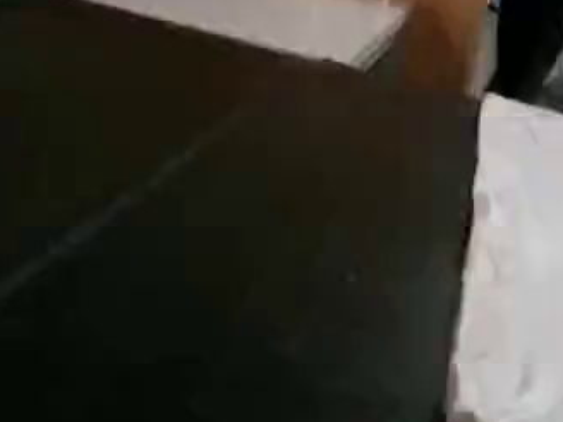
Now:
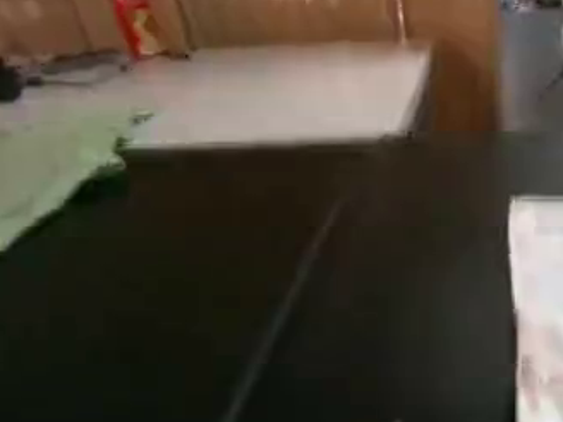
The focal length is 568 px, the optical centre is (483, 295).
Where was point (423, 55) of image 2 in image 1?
[400, 8]
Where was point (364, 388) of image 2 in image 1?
[194, 309]
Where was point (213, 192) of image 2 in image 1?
[101, 55]
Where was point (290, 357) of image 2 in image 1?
[112, 250]
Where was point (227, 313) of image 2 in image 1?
[53, 180]
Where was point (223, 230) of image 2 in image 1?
[94, 95]
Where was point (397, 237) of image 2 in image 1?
[304, 159]
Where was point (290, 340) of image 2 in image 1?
[122, 231]
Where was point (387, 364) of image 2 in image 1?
[234, 288]
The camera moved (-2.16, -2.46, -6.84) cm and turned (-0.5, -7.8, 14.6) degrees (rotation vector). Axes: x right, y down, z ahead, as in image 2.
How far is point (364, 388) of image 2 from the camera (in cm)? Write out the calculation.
Match in image 1: (194, 309)
Lens distortion: small
Without the rotation = (194, 309) rotated by (0.5, 7.8, -14.6) degrees = (296, 362)
Disparity in x = 296 − 364 = -68 px
Pixels from centre = 296 − 483 = -187 px
Depth = (focal length × move right − pixels from centre × move ahead) ÷ disparity = (568 × (-2.16) − (-187) × (-6.84)) ÷ (-68) = (-1226.88 − 1279.08) ÷ (-68) = -2505.96 ÷ (-68) = 36.9 cm
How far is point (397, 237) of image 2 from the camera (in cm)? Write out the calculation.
Match in image 1: (304, 159)
Lens distortion: small
Without the rotation = (304, 159) rotated by (0.5, 7.8, -14.6) degrees = (357, 197)
Disparity in x = 357 − 397 = -40 px
Pixels from centre = 357 − 483 = -126 px
Depth = (focal length × move right − pixels from centre × move ahead) ÷ disparity = (568 × (-2.16) − (-126) × (-6.84)) ÷ (-40) = (-1226.88 − 861.84) ÷ (-40) = -2088.72 ÷ (-40) = 52.2 cm
